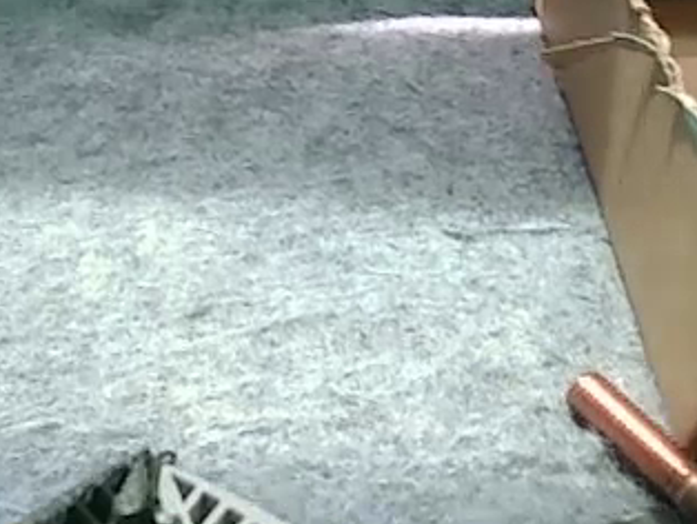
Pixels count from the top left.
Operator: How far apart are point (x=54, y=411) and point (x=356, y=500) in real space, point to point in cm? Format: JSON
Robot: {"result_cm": 6.5}
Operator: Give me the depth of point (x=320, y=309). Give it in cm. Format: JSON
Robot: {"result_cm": 22.7}
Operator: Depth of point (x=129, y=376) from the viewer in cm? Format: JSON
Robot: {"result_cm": 21.1}
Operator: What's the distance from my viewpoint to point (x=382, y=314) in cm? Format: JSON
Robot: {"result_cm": 22.7}
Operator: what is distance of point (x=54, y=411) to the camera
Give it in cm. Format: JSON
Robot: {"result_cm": 20.4}
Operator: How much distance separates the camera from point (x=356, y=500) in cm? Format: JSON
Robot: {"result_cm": 19.7}
